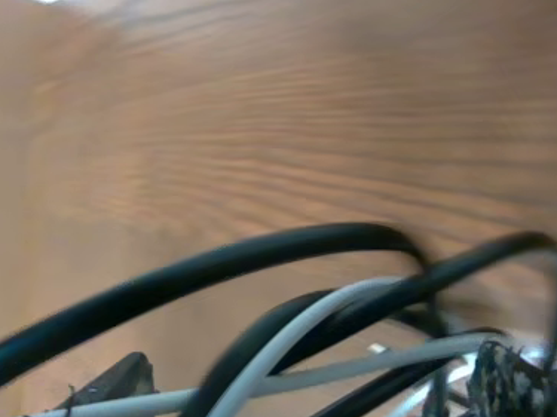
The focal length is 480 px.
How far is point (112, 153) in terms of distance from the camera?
60.0 centimetres

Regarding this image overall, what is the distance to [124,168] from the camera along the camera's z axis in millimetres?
570

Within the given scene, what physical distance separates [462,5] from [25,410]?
866mm

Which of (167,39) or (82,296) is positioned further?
(82,296)

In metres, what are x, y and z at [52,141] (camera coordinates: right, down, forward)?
(-0.358, -0.106, 0.786)

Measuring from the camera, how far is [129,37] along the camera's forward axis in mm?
584

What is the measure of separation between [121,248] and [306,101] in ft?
1.039

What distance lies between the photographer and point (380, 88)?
0.292 metres

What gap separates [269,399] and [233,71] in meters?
0.266

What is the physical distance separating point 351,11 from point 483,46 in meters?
0.104

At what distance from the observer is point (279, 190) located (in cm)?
35.6

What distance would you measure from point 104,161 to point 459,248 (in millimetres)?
490

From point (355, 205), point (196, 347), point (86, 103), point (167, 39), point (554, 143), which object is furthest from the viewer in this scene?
point (86, 103)

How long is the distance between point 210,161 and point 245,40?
0.106m

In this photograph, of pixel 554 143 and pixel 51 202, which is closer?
pixel 554 143

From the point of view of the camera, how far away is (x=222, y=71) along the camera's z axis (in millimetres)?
429

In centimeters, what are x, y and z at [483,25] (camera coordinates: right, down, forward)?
(10.6, -9.4, 24.4)

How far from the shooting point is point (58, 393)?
0.680 m

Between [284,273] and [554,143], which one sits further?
[284,273]

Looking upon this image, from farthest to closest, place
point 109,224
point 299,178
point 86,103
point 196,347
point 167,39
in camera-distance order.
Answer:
1. point 86,103
2. point 109,224
3. point 167,39
4. point 196,347
5. point 299,178

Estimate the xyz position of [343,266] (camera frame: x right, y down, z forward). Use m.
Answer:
(0.042, 0.037, 0.303)

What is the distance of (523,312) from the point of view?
0.712ft

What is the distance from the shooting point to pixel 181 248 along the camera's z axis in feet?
1.496
